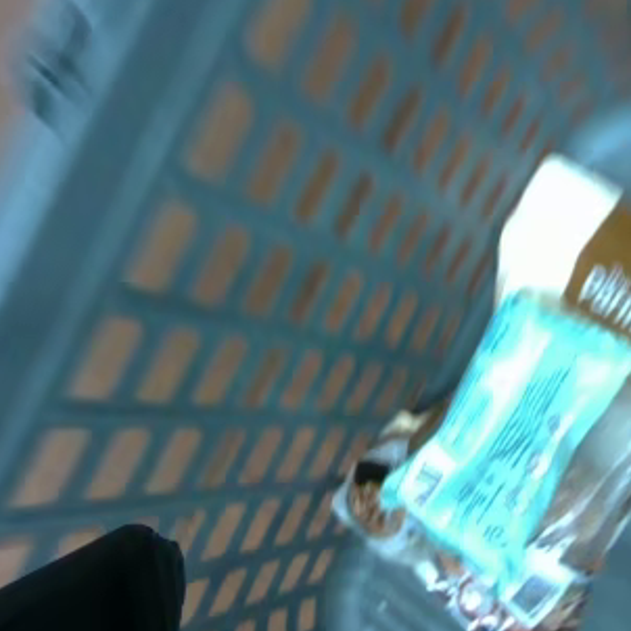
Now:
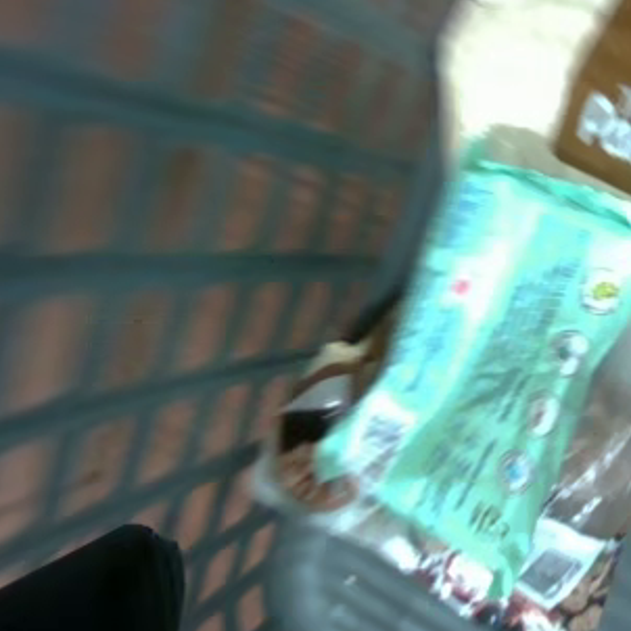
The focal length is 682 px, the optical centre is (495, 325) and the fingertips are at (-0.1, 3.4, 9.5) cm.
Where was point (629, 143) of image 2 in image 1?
[613, 297]
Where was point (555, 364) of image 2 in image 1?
[549, 434]
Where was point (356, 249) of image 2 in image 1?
[429, 353]
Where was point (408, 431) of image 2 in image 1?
[447, 473]
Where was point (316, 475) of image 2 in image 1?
[377, 507]
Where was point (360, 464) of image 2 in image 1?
[411, 496]
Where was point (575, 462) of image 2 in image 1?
[558, 508]
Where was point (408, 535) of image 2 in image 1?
[435, 560]
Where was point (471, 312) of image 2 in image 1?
[499, 397]
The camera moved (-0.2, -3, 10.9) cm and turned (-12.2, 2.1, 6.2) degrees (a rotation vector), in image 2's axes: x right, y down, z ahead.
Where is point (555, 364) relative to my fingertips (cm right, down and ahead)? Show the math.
Match in image 1: (549, 434)
Lens distortion: small
With the camera's turn undone = (549, 434) rotated by (12.2, -2.1, -6.2) degrees = (527, 283)
Parallax in y = 283 - 364 = -81 px
Pixels from centre = 283 - 325 = -42 px
Depth = (focal length × move down - pixels from centre × move ahead) / parallax = (682 × (-3) - (-42) × 10.9) / (-81) = (-2046 - (-457.8)) / (-81) = -1588.2 / (-81) = 19.6 cm
Right of the camera = (x - centre x) × depth / focal length = (555 - 495) × 19.6 / 682 = 1.7 cm
Down from the camera = (y - centre y) × depth / focal length = (364 - 325) × 19.6 / 682 = 1.1 cm
Offset = (right, down, depth) - fingertips = (1.7, 1.1, 19.6) - (-0.1, 3.4, 9.5) = (1.8, -2.3, 10.1) cm
Between the fingers? no
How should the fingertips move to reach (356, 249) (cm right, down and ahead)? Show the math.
Match in image 1: (429, 353)
Lens distortion: small
With the camera's turn undone = (429, 353) rotated by (12.2, -2.1, -6.2) degrees = (398, 215)
Parallax in x = 398 - 356 = 42 px
Pixels from centre = 398 - 495 = -97 px
Depth = (focal length × move right - pixels from centre × move ahead) / parallax = (682 × (-0.2) - (-97) × 10.9) / 42 = (-136.4 - (-1057.3)) / 42 = 920.9 / 42 = 21.9 cm
Right of the camera = (x - centre x) × depth / focal length = (356 - 495) × 21.9 / 682 = -4.5 cm
Down from the camera = (y - centre y) × depth / focal length = (249 - 325) × 21.9 / 682 = -2.4 cm
Offset = (right, down, depth) - fingertips = (-4.5, -2.4, 21.9) - (-0.1, 3.4, 9.5) = (-4.4, -5.8, 12.4) cm
Between the fingers? no
